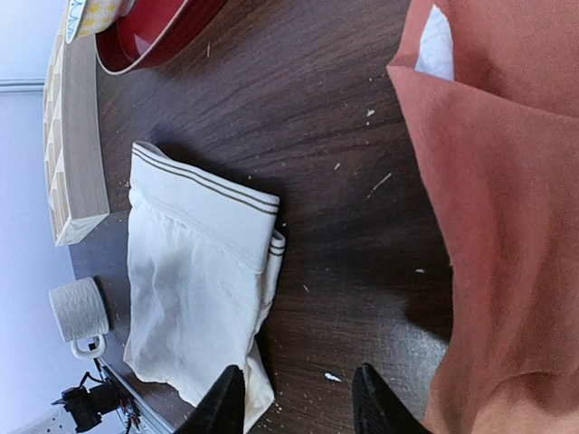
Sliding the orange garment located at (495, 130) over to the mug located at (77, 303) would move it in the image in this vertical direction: down.
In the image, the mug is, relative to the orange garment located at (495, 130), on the left.
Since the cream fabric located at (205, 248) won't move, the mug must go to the right in the image to meet it.
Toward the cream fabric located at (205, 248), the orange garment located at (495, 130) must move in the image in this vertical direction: down.
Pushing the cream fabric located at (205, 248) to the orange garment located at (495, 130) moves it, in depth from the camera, closer
